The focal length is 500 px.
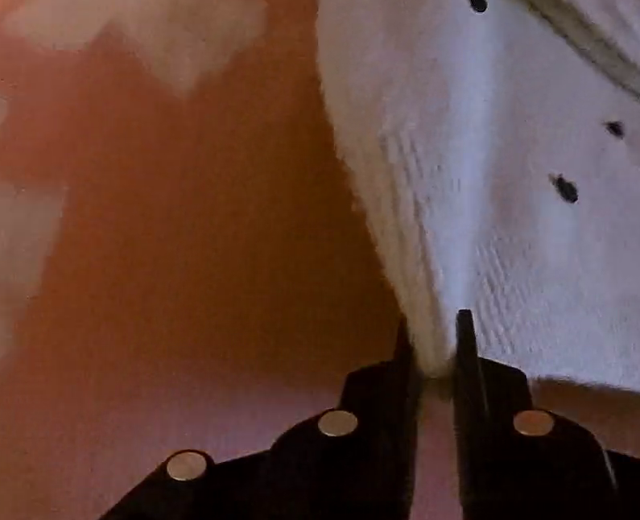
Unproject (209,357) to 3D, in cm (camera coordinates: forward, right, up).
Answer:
(17.6, -4.1, -3.6)

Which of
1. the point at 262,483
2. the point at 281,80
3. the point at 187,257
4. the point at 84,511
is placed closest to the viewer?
the point at 262,483

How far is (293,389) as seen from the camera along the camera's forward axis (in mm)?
185

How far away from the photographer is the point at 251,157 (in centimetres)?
20.3

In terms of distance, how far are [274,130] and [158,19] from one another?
78 millimetres

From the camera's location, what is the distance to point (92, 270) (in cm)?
16.8

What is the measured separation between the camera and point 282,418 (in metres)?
0.180

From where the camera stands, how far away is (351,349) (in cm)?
19.8

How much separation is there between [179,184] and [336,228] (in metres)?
0.068

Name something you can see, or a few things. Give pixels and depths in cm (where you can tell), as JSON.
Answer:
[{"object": "pink bedspread", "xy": [131, 224], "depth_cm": 17.7}, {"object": "small white knit cardigan", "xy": [542, 168]}]

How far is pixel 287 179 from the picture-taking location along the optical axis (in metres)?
0.208

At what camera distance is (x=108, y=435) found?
15.5 cm

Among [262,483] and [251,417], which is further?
[251,417]

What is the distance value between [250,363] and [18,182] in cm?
11.2

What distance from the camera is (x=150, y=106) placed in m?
0.191

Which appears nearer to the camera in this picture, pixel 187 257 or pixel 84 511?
pixel 84 511

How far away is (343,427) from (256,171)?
0.141 meters

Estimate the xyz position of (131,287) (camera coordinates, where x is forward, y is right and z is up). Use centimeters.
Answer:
(17.2, -6.9, -1.1)
